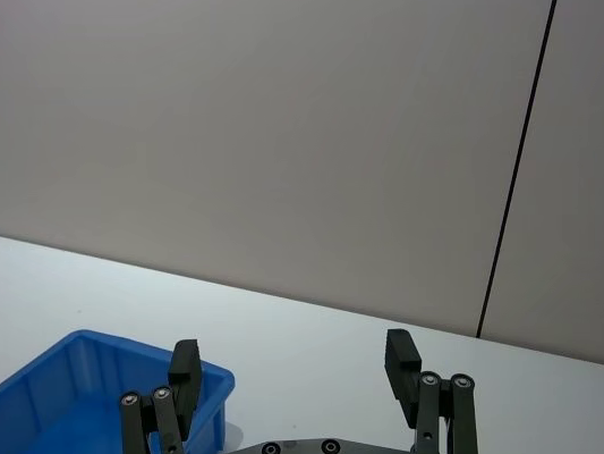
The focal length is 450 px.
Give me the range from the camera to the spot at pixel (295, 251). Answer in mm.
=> approx. 624 millimeters
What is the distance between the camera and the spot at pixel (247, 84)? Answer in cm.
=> approx. 56.2 centimeters
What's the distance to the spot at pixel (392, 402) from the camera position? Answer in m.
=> approx. 0.466 meters
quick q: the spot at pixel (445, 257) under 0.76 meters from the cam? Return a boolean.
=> true
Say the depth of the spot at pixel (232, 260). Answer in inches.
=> approx. 26.1 inches
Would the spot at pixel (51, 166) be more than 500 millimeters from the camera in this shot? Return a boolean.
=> true
